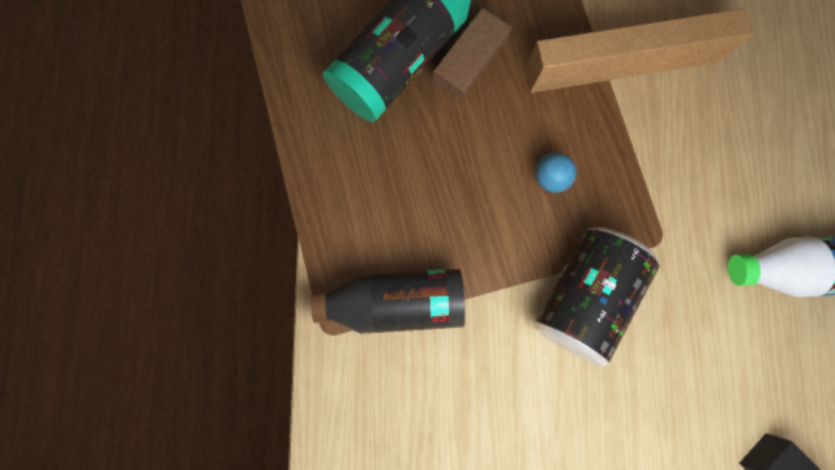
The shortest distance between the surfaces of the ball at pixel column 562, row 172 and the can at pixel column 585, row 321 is 4.6 centimetres.
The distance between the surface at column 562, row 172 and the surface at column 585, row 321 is 14.6 centimetres.
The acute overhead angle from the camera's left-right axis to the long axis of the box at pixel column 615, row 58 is 10 deg.
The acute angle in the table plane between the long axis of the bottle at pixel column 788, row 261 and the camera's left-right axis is 3 deg.
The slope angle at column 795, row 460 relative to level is 0 deg.
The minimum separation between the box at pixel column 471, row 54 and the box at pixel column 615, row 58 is 3.4 centimetres.
